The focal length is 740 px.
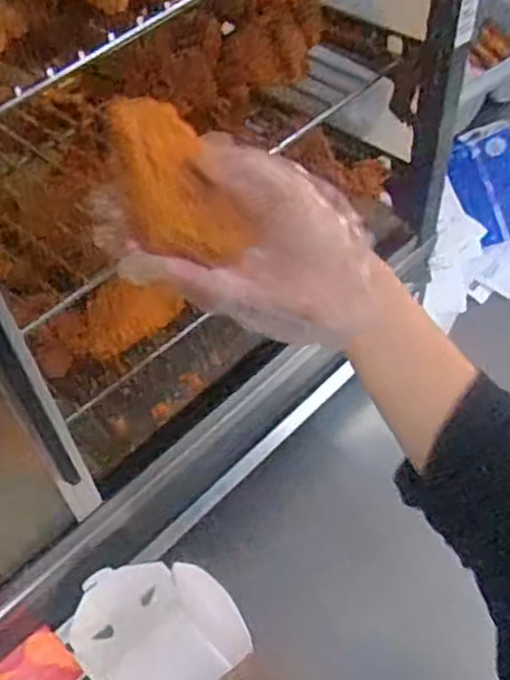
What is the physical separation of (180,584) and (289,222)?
1.159 ft

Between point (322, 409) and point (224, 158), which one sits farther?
point (322, 409)

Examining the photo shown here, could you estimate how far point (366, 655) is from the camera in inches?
27.17

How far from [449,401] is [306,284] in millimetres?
109

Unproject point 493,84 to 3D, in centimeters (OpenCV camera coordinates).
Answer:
(32.1, -34.1, 102.6)

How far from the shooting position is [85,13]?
397 mm

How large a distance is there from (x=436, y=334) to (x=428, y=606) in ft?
1.190

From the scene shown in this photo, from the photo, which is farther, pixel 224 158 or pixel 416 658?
pixel 416 658

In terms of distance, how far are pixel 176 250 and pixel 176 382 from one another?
0.228 m

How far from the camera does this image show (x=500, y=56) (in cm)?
105.2

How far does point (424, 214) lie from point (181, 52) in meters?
0.263

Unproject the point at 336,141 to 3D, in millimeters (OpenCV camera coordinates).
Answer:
(73, -177, 683)

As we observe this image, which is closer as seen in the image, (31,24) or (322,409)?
(31,24)

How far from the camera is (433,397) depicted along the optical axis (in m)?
0.433

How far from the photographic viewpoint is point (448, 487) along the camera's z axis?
1.429 ft

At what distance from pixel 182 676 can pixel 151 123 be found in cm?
45.4

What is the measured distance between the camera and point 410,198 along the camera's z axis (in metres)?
0.687

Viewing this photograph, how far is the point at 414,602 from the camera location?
27.16 inches

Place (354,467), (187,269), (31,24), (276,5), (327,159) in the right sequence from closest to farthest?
(31,24), (187,269), (276,5), (327,159), (354,467)

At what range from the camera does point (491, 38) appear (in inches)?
41.40

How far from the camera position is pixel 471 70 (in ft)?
3.564

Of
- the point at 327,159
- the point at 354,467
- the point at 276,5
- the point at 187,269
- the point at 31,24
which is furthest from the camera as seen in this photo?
the point at 354,467

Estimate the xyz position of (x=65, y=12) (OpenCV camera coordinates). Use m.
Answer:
(-0.097, -0.166, 0.394)
